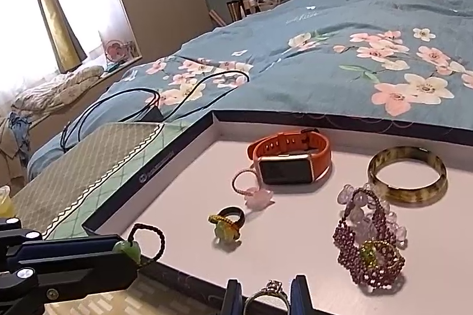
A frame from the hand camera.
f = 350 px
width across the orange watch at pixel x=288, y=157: 0.062 meters
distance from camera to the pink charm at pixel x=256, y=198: 0.261 meters
